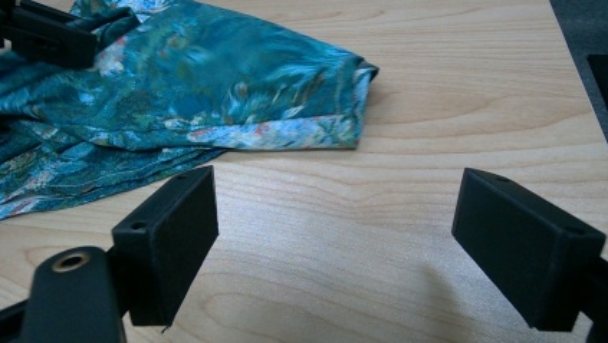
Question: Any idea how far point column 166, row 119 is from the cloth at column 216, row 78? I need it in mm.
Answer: 37 mm.

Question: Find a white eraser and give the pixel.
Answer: I can't spot any white eraser.

